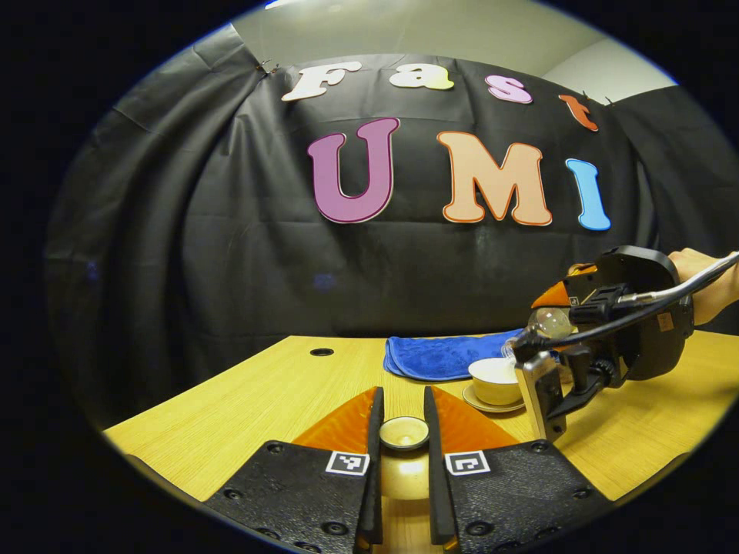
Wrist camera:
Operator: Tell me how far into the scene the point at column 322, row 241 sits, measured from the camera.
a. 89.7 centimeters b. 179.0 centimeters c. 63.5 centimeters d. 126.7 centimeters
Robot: c
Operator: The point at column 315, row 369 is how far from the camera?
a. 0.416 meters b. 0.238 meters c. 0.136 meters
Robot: a
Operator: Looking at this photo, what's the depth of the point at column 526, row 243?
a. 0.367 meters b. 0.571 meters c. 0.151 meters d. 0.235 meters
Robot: b
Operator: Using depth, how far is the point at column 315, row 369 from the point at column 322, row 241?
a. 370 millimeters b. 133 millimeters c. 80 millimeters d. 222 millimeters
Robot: a
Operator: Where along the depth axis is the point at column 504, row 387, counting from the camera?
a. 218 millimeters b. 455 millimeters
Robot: a
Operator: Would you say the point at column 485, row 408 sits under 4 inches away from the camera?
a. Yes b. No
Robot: b
